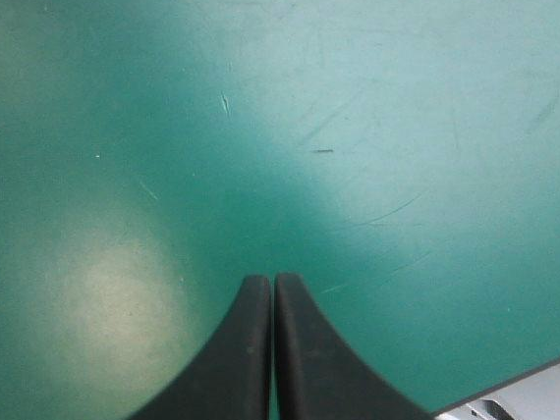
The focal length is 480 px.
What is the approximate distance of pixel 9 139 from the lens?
22.8 cm

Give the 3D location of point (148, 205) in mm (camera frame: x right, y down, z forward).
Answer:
(-61, -2, 227)

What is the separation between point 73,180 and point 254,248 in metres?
0.09

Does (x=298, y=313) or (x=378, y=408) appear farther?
(x=298, y=313)

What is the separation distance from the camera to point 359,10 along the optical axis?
21.8 centimetres

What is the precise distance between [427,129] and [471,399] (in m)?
0.12

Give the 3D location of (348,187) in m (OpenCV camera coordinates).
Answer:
(0.031, -0.010, 0.222)

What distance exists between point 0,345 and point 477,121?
24.4 centimetres

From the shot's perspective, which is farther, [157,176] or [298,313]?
[157,176]

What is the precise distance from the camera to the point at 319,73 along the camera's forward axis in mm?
220

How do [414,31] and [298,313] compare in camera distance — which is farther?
[414,31]

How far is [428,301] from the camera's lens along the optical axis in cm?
22.2

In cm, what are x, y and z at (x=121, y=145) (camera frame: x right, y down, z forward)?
(-7.5, -3.0, 22.6)

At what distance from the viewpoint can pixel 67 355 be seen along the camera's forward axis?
232 mm

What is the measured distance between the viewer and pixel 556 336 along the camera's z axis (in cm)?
22.0

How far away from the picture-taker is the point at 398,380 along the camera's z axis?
22.5cm

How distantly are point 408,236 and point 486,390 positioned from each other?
0.07m

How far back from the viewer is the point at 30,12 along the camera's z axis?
22.5cm

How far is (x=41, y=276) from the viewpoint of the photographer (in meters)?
0.23

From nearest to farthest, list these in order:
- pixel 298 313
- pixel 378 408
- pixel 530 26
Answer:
1. pixel 378 408
2. pixel 298 313
3. pixel 530 26

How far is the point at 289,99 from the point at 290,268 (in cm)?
7.8

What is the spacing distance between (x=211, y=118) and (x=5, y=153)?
10.0 cm

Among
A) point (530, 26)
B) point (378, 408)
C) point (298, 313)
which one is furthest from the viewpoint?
point (530, 26)
